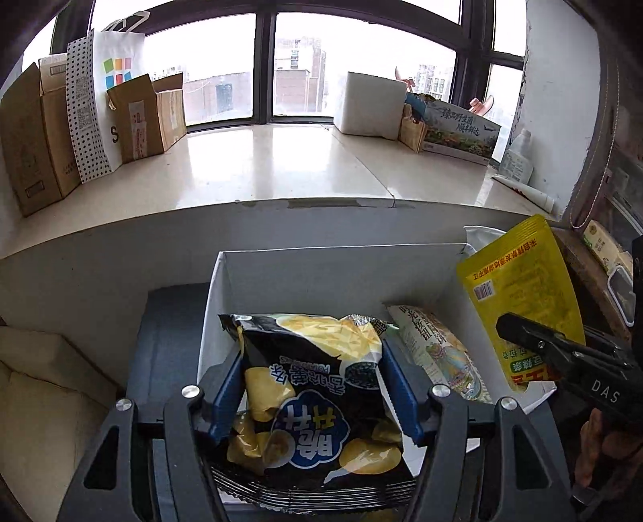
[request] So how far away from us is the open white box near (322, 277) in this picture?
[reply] about 26.1 centimeters
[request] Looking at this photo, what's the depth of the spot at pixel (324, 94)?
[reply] about 64.7 centimeters
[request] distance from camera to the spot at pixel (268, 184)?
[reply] about 31.3 centimeters
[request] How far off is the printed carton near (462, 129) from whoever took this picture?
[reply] about 50.6 centimeters
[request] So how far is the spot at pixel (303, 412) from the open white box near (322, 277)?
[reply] about 17.9 centimeters
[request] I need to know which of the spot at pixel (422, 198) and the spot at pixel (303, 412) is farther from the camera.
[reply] the spot at pixel (422, 198)
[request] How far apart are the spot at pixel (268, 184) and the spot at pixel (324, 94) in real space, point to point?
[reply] about 58.9 centimeters
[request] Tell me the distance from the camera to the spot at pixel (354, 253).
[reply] about 24.6 centimeters
